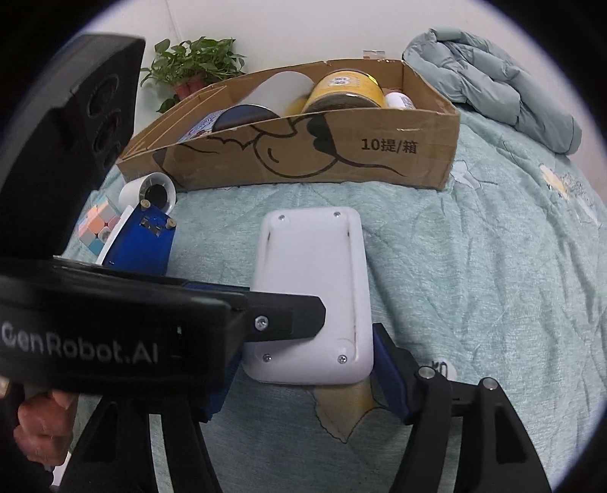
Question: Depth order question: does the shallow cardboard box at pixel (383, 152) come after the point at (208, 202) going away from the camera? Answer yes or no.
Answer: no

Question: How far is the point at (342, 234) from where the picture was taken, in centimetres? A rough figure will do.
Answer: approx. 13 cm

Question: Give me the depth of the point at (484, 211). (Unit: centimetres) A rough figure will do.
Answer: approx. 16 cm

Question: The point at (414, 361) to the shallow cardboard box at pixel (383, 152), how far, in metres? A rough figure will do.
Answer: approx. 0.16 m

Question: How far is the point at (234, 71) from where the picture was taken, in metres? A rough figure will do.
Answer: approx. 0.74 m

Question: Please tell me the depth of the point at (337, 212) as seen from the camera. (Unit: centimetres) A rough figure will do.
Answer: approx. 14 cm

